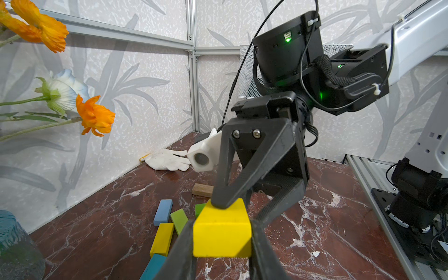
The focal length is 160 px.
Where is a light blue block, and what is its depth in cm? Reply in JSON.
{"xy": [164, 210], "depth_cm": 37.6}
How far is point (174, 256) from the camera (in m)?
0.064
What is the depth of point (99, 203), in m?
0.408
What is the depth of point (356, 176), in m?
0.540
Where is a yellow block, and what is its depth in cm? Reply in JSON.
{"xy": [221, 226], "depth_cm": 8.1}
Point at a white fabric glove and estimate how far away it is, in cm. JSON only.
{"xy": [162, 159], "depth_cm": 56.9}
